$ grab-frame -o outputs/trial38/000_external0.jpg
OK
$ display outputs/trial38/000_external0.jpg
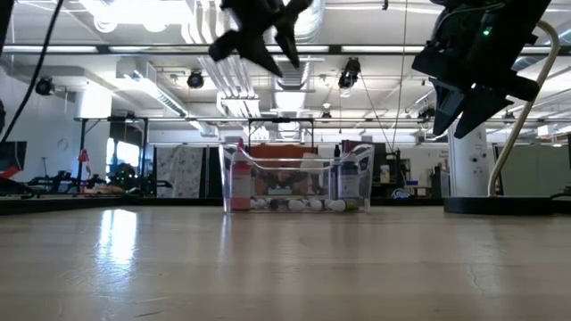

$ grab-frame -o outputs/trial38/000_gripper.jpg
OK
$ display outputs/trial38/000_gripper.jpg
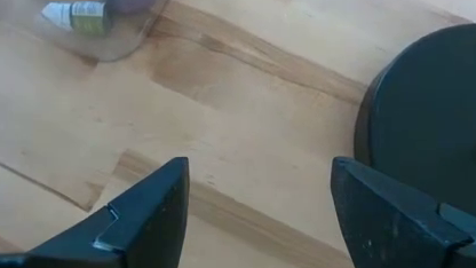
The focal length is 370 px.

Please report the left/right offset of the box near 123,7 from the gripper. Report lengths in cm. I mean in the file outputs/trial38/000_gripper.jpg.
Left: 8.1 cm.
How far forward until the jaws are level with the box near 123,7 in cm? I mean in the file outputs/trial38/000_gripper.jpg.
15.0 cm.
